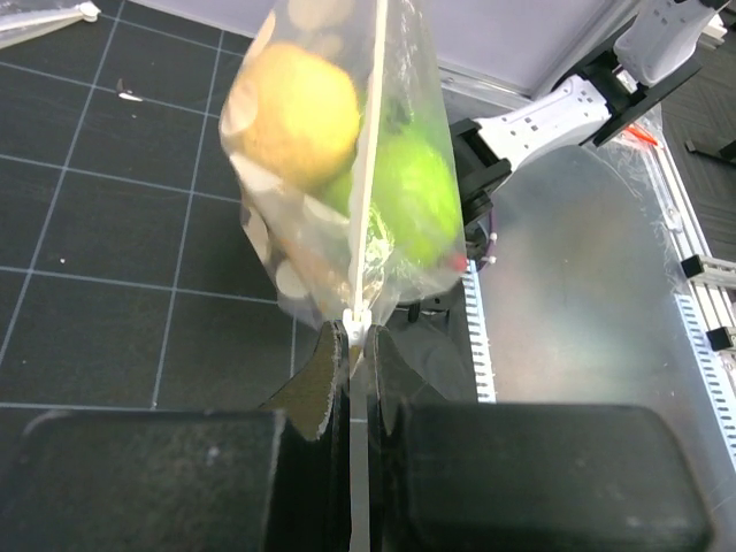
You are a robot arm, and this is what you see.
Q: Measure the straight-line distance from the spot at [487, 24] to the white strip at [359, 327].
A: 62.6 cm
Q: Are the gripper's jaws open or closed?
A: Closed on the bag's end
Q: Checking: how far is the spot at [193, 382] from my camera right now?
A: 36.9 cm
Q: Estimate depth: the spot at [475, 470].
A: 3.1 cm
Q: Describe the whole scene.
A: A dark gripper in the foreground pinches the end of a see-through bag with pale dots, which holds round yellow and green items. Below it is a dark surface with a light grid, and part of another bag shows in the top left corner. On the right are a white and black robot arm, a shiny grey surface and a metal rail.
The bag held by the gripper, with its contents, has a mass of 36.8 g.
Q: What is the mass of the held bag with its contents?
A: The held bag with its contents has a mass of 36.8 g.
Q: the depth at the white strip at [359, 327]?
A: 14.1 cm
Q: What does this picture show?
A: A robot gripper is holding a clear zip bag with a yellow round item and a bright green round item inside, above a dark surface marked with a grid.
